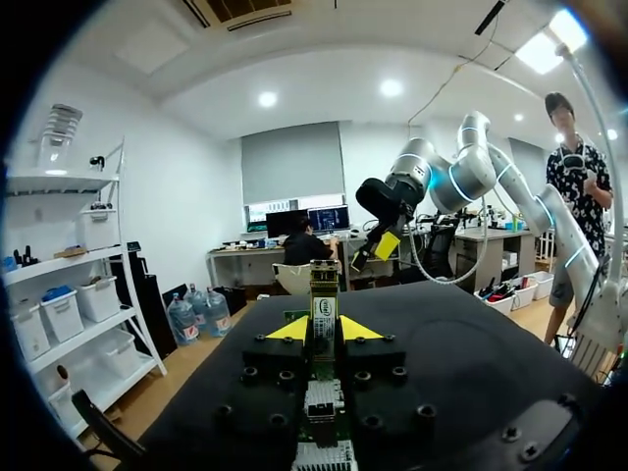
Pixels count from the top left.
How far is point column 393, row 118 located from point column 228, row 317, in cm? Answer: 353.9 centimetres
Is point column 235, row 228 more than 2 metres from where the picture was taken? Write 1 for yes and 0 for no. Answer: 1
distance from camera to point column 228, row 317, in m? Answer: 1.775 metres
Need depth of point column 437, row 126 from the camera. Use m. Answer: 2.629 metres
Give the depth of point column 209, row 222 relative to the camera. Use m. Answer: 2.605 metres
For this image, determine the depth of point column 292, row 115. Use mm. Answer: 2547 millimetres
